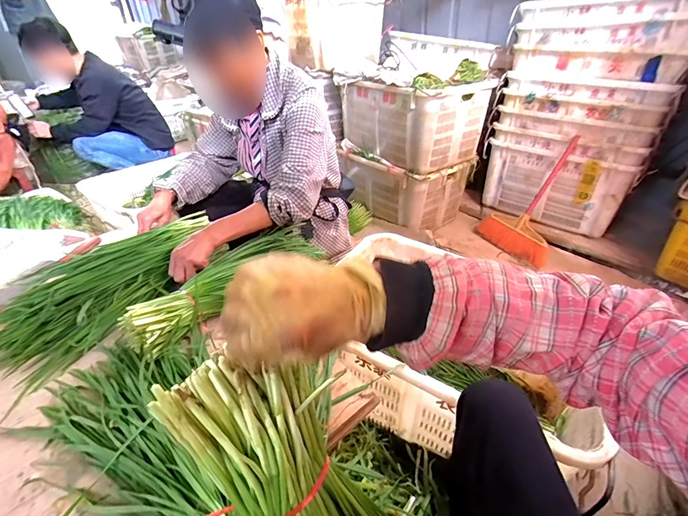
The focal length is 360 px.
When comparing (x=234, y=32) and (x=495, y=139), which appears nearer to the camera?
(x=234, y=32)

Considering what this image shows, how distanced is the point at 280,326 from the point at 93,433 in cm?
49.9

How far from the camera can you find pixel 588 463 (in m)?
0.552

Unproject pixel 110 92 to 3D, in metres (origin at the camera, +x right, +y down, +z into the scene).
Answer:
(-1.236, -0.879, 1.882)

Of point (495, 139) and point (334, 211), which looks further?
point (495, 139)

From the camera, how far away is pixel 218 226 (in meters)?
0.807

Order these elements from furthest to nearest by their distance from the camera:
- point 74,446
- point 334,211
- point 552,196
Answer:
point 552,196 > point 334,211 > point 74,446

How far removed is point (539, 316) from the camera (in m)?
0.281

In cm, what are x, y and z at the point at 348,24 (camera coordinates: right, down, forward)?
(1.8, -105.3, 160.4)

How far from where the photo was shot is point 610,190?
1.441 m

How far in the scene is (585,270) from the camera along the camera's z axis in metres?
1.591

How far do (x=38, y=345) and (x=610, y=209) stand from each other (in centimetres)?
191.3

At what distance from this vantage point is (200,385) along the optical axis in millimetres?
273

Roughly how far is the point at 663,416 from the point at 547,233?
5.283ft

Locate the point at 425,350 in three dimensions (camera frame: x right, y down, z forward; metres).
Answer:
(0.063, 0.072, 0.276)

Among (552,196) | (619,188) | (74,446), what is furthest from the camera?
(552,196)

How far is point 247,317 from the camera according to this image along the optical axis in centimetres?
24.4

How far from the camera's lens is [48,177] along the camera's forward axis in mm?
2152

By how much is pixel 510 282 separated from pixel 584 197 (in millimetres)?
1534

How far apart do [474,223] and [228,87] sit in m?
1.336

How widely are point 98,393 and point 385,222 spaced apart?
1328 millimetres

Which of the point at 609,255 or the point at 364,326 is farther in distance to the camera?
the point at 609,255

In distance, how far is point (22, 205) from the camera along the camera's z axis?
1.510 metres
